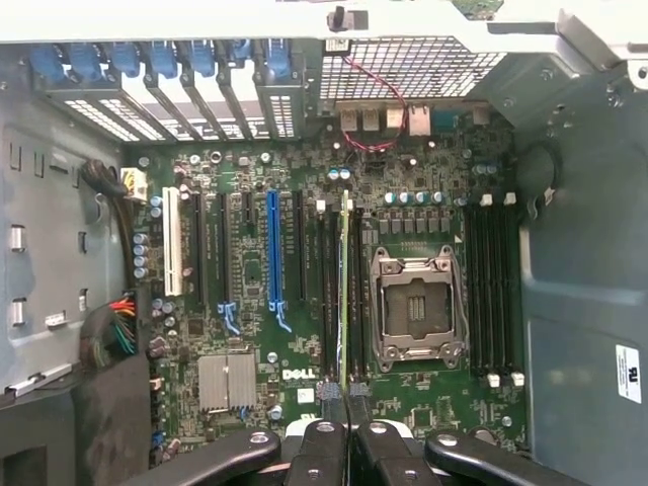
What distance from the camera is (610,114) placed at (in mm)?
230

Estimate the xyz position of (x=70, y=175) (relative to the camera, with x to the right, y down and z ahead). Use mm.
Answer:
(-163, -46, 254)

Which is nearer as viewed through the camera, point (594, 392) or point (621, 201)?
point (621, 201)

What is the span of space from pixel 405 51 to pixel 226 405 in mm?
285

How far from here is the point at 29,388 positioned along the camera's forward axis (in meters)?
0.204

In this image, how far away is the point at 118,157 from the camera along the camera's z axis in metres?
0.319

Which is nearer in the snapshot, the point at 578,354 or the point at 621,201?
the point at 621,201

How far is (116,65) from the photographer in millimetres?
212

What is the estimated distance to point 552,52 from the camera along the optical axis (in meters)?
0.206

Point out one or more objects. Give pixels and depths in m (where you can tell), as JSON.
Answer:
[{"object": "empty processor socket", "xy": [417, 309], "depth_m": 0.331}, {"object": "ram", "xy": [344, 294]}]

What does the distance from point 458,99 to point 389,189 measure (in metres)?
0.087

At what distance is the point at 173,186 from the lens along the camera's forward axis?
0.328 meters

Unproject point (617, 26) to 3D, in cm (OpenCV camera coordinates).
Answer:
(14.4, -10.8, 19.3)

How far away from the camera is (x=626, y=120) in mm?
218

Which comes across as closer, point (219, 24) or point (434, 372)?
point (219, 24)

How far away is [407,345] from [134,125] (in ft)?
0.879

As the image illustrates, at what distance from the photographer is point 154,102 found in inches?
9.68

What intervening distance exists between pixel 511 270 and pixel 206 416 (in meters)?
0.281
